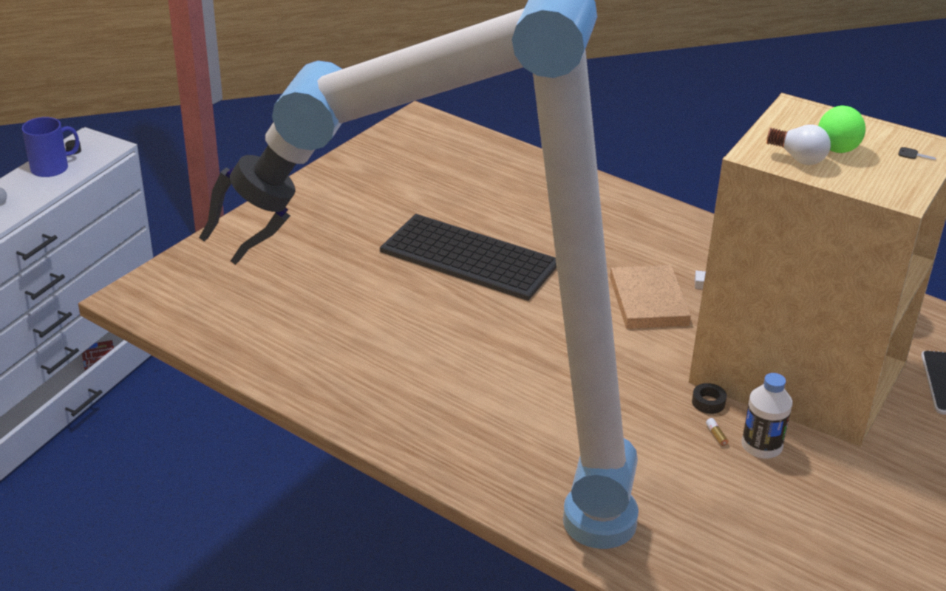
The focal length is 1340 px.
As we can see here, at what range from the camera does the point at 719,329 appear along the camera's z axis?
2075 millimetres

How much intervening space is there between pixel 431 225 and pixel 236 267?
14.41 inches

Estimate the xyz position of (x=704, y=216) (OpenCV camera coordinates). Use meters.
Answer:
(0.442, -0.151, 2.563)

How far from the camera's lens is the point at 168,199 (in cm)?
420.3

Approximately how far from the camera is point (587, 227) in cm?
159.6

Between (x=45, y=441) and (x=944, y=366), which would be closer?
(x=944, y=366)

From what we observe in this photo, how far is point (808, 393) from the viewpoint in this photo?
6.721 feet

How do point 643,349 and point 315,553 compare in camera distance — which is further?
point 315,553

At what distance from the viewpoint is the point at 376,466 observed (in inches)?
78.43

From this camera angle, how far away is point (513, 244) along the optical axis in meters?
2.444

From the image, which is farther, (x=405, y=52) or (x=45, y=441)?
(x=45, y=441)

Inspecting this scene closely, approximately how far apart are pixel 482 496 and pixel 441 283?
1.734 ft

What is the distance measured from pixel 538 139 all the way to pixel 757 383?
8.420 ft

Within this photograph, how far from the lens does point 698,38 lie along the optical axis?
514.5 cm

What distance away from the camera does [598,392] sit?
5.681ft

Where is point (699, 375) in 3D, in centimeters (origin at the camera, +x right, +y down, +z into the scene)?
(36.1, 12.8, 214.4)

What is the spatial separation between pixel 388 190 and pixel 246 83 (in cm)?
226.7
